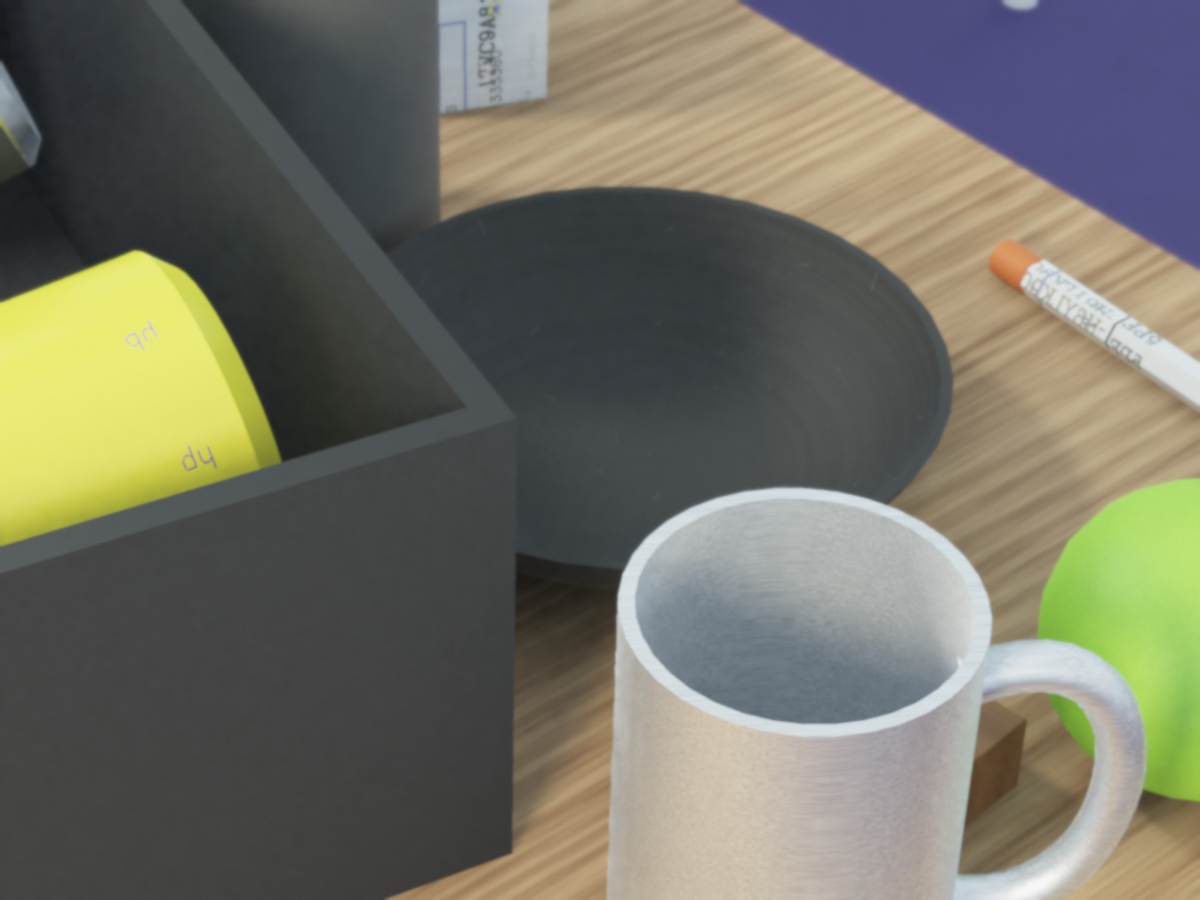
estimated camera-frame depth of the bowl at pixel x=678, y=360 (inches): 31
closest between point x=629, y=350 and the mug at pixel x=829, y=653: mug at pixel x=829, y=653
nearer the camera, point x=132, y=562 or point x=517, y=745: point x=132, y=562
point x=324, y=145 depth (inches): 30
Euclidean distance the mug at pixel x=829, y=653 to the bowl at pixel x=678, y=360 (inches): 8
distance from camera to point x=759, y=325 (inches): 31
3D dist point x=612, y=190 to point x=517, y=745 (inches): 7
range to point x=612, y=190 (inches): 32
